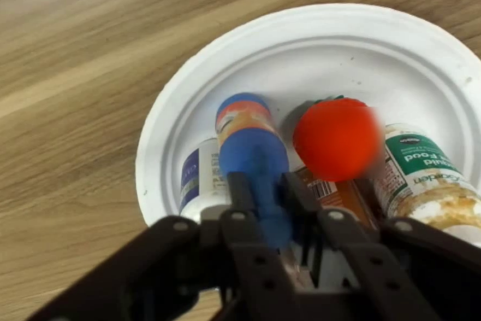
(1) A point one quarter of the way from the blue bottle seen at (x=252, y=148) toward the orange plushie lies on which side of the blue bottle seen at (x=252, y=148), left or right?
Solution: right
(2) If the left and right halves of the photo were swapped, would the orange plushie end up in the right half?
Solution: no
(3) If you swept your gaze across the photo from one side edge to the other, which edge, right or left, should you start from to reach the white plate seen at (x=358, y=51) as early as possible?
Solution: right
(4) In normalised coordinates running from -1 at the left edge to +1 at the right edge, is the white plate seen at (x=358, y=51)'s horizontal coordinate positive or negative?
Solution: positive
